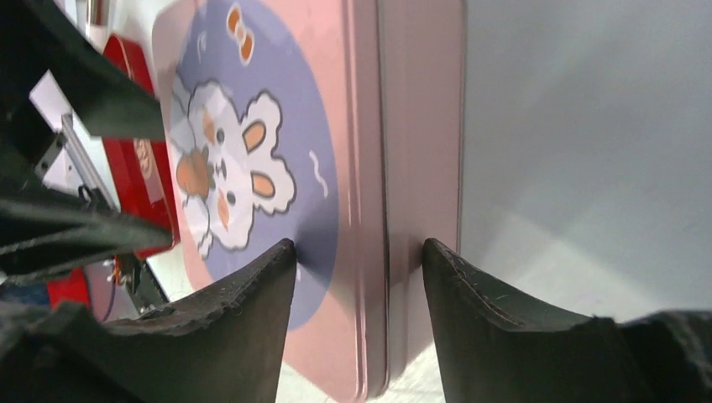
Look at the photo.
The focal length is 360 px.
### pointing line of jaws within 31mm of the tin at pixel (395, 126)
nope

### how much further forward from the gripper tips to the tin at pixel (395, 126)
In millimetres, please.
18mm

